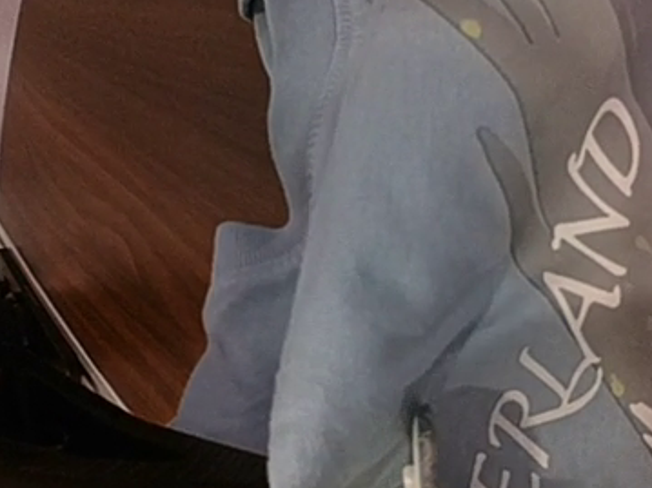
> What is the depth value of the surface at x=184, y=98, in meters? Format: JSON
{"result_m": 0.275}
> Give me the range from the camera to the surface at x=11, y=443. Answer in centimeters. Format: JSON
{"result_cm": 8.5}
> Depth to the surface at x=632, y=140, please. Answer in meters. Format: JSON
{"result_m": 0.120}
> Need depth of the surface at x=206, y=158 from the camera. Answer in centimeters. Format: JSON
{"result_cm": 26.3}
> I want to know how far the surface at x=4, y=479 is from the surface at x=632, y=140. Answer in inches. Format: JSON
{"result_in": 5.3}
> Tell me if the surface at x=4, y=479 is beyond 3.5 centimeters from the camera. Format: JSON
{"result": true}
